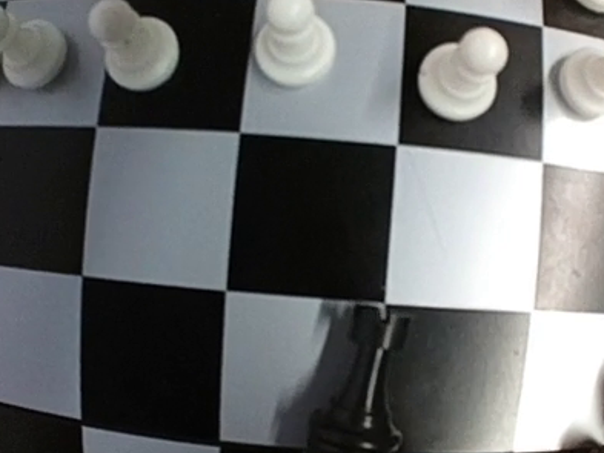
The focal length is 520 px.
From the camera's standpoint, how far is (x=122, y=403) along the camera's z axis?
0.102 meters

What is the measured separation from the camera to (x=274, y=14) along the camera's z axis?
80mm

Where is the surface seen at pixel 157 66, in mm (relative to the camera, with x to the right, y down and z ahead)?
(-30, -32, 99)

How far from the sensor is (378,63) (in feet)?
0.334

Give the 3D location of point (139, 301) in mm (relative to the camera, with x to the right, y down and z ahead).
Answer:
(-33, 15, 102)

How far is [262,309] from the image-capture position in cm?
10.1

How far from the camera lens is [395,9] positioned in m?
0.102

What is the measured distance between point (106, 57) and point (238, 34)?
0.028 m

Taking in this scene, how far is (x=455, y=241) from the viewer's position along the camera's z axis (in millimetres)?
100

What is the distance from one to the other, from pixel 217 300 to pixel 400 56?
0.062 metres

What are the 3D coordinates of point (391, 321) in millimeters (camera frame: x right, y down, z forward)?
(16, 17, 90)

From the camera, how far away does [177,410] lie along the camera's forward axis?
10.1 centimetres

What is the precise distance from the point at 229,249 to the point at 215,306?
0.038ft

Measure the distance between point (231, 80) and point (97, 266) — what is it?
0.047 meters

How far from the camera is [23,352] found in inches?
4.05

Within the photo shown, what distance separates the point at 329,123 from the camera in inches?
4.01

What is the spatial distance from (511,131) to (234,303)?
0.067m
